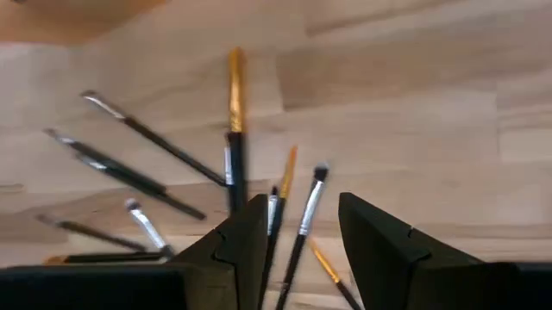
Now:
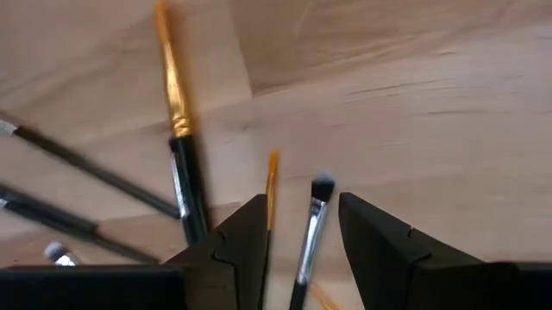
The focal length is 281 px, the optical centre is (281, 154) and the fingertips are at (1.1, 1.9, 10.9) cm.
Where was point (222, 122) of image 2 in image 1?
[262, 126]
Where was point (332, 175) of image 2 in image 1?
[327, 164]
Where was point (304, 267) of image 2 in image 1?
[304, 224]
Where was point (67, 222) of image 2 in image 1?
[145, 185]
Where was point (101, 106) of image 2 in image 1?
[183, 108]
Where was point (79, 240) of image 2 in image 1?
[152, 198]
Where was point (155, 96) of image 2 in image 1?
[221, 106]
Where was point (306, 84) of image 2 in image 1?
[318, 108]
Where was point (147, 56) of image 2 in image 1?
[219, 81]
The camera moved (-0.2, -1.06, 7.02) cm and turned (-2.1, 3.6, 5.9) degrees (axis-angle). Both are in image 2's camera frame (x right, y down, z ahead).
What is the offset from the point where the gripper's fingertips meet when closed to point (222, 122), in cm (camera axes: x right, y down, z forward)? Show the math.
Match in image 1: (262, 126)
Lens distortion: small
Without the rotation = (262, 126) rotated by (2.1, -3.6, -5.9) degrees = (241, 118)
Disparity in x = 241 - 222 = 19 px
Pixels from centre = 241 - 281 = -40 px
Depth = (focal length * move right - pixels from centre * move ahead) / disparity = (281 * (-0.2) - (-40) * 7.02) / 19 = (-56.2 - (-280.8)) / 19 = 224.6 / 19 = 11.8 cm
Right of the camera = (x - centre x) * depth / focal length = (222 - 281) * 11.8 / 281 = -2.5 cm
Down from the camera = (y - centre y) * depth / focal length = (122 - 154) * 11.8 / 281 = -1.3 cm
From the fingertips = (right, down, depth) - fingertips = (-2.5, -1.3, 11.8) - (1.1, 1.9, 10.9) = (-3.6, -3.2, 0.9) cm
Is that point where the fingertips would close? no
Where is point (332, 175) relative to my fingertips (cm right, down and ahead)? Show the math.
Match in image 1: (327, 164)
Lens distortion: small
Without the rotation = (327, 164) rotated by (2.1, -3.6, -5.9) degrees = (309, 150)
Disparity in y = 150 - 175 = -25 px
Pixels from centre = 150 - 154 = -4 px
Depth = (focal length * move down - pixels from centre * move ahead) / disparity = (281 * (-1.06) - (-4) * 7.02) / (-25) = (-297.86 - (-28.08)) / (-25) = -269.78 / (-25) = 10.8 cm
Right of the camera = (x - centre x) * depth / focal length = (332 - 281) * 10.8 / 281 = 2.0 cm
Down from the camera = (y - centre y) * depth / focal length = (175 - 154) * 10.8 / 281 = 0.8 cm
From the fingertips = (right, down, depth) - fingertips = (2.0, 0.8, 10.8) - (1.1, 1.9, 10.9) = (0.9, -1.1, -0.1) cm
Is that point where the fingertips would close? maybe
